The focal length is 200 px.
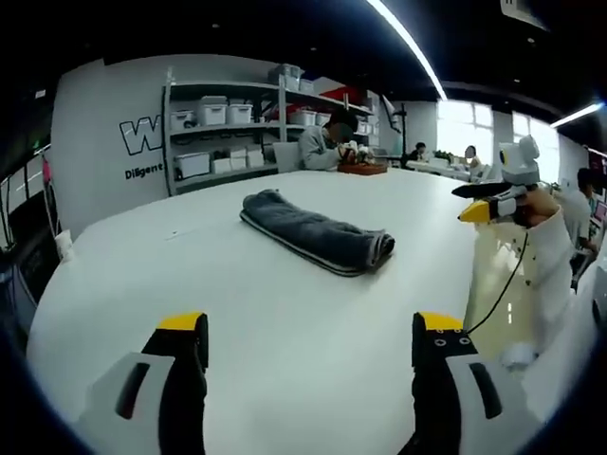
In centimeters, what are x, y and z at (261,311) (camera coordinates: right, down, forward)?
(-5.7, 10.3, 22.9)

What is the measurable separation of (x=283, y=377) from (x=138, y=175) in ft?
8.917

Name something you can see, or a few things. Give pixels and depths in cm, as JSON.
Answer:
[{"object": "towel", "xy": [316, 230], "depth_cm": 34.0}, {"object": "white table", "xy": [285, 322], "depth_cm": 21.2}]

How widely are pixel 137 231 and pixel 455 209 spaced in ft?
3.568

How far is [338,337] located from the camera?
0.190 metres

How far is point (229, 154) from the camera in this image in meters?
2.350

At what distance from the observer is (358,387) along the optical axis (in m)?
0.132

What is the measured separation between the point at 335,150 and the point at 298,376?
143.2cm

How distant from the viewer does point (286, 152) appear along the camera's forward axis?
172.9 cm

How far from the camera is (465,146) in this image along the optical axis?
399.7 cm

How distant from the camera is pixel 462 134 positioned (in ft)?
12.920

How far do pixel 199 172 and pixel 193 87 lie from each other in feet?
3.392

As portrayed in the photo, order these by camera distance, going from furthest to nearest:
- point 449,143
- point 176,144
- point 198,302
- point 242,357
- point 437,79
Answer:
point 449,143
point 437,79
point 176,144
point 198,302
point 242,357

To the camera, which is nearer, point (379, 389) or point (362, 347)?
point (379, 389)

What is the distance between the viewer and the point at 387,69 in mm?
3235

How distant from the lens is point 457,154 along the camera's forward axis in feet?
13.959

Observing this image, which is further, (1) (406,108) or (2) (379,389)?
(1) (406,108)

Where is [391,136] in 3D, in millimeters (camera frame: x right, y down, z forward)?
(2458, -2691, 5095)
